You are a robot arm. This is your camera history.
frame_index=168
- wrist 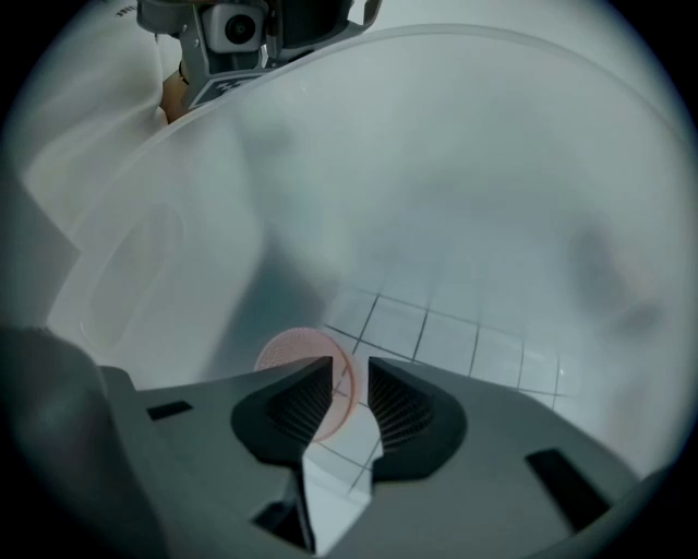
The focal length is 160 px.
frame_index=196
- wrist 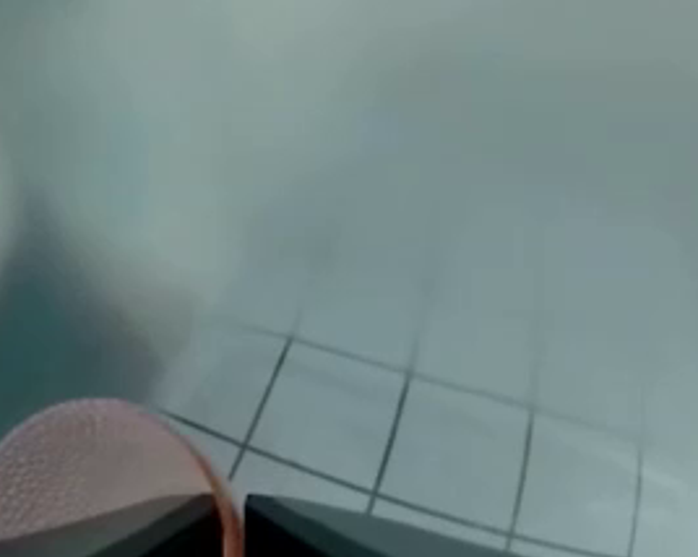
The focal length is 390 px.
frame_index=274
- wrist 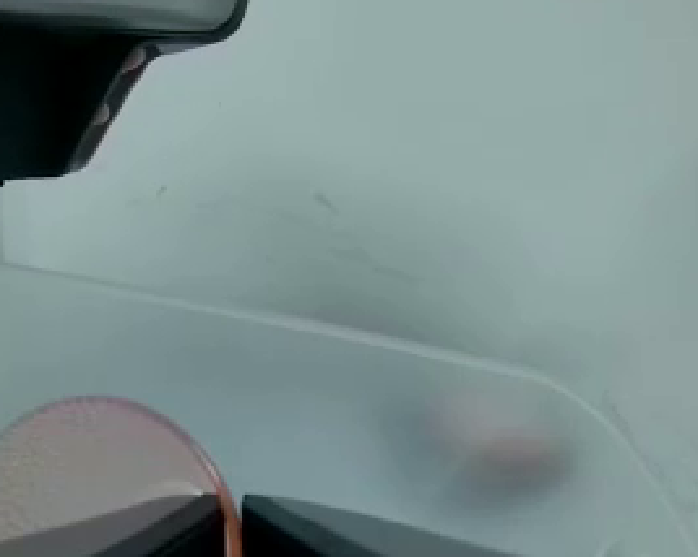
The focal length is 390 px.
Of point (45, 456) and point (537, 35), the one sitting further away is point (537, 35).
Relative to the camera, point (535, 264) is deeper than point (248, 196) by 11.7 centimetres.
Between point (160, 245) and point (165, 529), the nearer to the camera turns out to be point (165, 529).
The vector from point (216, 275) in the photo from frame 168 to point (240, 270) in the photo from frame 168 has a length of 3.9 centimetres.
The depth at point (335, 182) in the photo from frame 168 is 18.5 centimetres.
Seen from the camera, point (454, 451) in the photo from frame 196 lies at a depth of 35.9 centimetres.
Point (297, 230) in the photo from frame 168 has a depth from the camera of 27.9 centimetres.
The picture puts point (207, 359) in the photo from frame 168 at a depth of 20.9 centimetres.
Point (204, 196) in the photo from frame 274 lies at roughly 53.4 centimetres from the camera.
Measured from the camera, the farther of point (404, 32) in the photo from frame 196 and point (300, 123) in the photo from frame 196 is point (300, 123) in the photo from frame 196.
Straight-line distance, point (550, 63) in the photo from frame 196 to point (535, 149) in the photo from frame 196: 4.4 centimetres.
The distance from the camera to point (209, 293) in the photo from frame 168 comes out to 20.6 centimetres.
